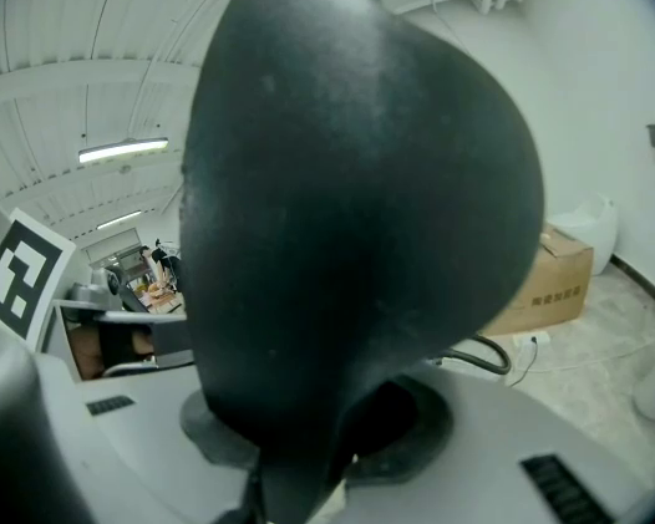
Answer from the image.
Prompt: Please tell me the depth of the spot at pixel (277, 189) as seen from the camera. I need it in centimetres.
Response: approximately 4.9 centimetres

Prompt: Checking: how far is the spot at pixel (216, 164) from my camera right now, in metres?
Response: approximately 0.048 metres

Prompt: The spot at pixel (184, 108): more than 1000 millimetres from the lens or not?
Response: yep

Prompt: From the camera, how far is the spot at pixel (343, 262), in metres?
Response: approximately 0.051 metres

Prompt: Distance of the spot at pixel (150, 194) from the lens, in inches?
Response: approximately 138.7 inches

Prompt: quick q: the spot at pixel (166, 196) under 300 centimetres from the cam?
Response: nope

